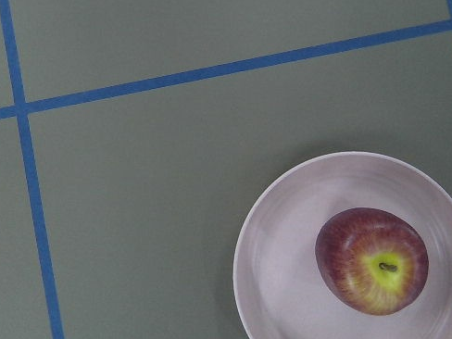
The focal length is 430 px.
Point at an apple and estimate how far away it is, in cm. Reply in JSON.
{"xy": [371, 257], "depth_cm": 30.2}
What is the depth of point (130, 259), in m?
0.378
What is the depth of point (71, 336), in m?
0.373
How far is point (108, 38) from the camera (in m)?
0.393
